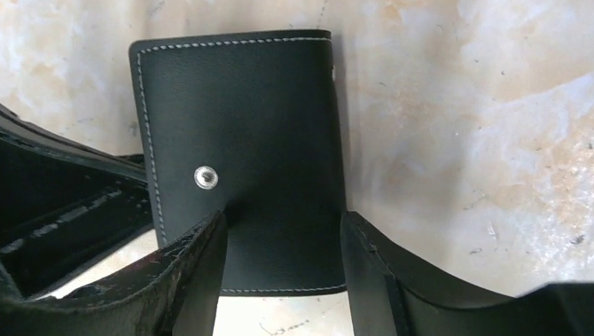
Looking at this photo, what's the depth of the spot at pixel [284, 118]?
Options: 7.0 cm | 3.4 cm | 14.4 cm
14.4 cm
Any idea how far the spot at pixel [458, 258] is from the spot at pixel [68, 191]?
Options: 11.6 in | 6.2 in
6.2 in
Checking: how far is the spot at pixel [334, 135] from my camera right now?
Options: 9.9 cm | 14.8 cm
14.8 cm
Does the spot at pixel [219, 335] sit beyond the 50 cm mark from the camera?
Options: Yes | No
No
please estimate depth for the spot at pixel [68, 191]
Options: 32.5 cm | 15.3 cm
15.3 cm
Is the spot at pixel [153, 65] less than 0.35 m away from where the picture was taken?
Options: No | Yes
Yes
